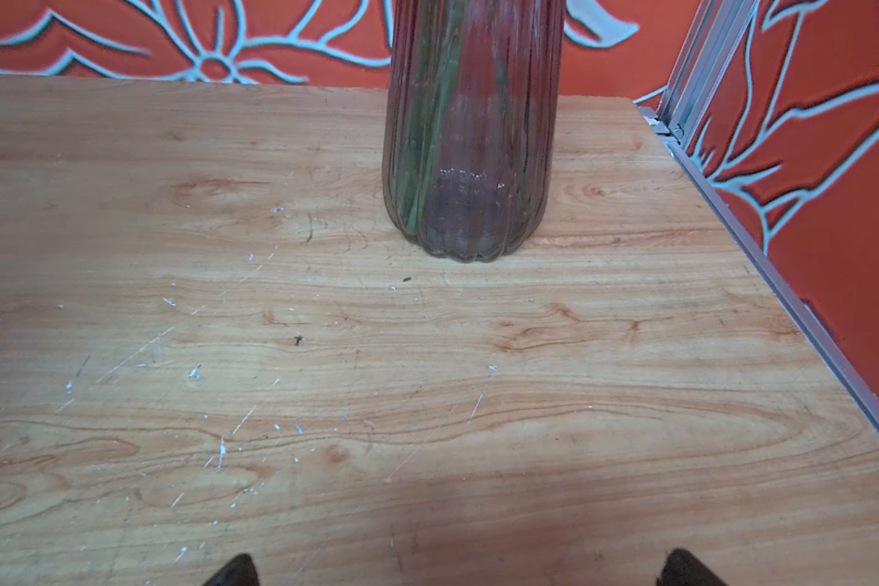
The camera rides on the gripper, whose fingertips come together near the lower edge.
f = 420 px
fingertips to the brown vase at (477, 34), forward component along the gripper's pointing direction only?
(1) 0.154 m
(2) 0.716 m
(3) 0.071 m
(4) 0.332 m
(1) 0.154 m
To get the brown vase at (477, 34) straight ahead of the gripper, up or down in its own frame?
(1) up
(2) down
(1) up
